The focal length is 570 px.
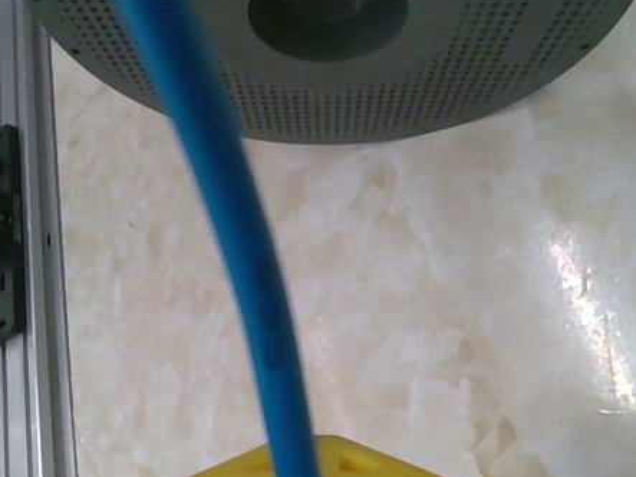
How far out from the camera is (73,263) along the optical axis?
41.8cm

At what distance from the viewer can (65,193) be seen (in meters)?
0.45

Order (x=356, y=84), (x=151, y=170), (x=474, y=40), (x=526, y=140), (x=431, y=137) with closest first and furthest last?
(x=474, y=40), (x=356, y=84), (x=526, y=140), (x=431, y=137), (x=151, y=170)

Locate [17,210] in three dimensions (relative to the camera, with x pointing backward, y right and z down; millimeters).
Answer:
(-474, -255, -24)

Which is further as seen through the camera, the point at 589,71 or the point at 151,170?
the point at 151,170

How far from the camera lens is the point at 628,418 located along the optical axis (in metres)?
0.21

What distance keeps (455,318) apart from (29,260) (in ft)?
1.17

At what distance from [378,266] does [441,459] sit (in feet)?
0.30

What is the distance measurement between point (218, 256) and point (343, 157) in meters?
0.10

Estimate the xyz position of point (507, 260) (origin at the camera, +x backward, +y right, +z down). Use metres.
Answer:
(-0.244, 0.082, 0.010)

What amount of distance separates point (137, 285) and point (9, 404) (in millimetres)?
162

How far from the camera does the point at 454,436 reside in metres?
0.24

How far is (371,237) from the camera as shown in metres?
0.28

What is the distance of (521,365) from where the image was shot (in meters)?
0.23

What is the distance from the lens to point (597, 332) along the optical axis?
219 mm

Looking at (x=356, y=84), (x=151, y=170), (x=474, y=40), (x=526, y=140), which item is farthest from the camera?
(x=151, y=170)

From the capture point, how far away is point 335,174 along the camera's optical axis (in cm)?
30.5

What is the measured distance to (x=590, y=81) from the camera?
0.24 m

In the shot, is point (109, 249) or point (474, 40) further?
point (109, 249)

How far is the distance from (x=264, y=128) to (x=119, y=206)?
0.595ft

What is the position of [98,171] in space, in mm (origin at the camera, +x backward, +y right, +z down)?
(-427, -167, -51)

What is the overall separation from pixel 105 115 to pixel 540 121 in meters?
0.33

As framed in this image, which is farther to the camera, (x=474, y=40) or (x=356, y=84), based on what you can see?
(x=356, y=84)
